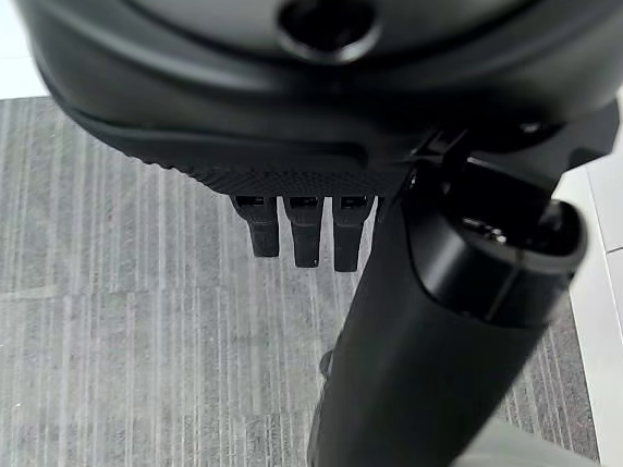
Looking at this photo, what's the depth of the spot at pixel x=95, y=233?
A. 41.7 inches
B. 13.7 inches
C. 23.9 inches
D. 7.8 inches
C
So how far away from us is the spot at pixel x=56, y=375 in this picture?
A. 37.5 inches
B. 12.6 inches
C. 21.8 inches
C
Need to know if the spot at pixel x=227, y=47 is further from the camera than the spot at pixel x=194, y=417.
A. Yes
B. No
B
Would the spot at pixel x=214, y=274 be more than 30 inches from the camera in this shot?
A. Yes
B. No
B
Range to the spot at pixel x=144, y=421?
A. 11.8 inches
B. 21.4 inches
B
In this picture, how far from the camera is the spot at pixel x=122, y=180?
A. 14.1 inches
B. 24.7 inches
B
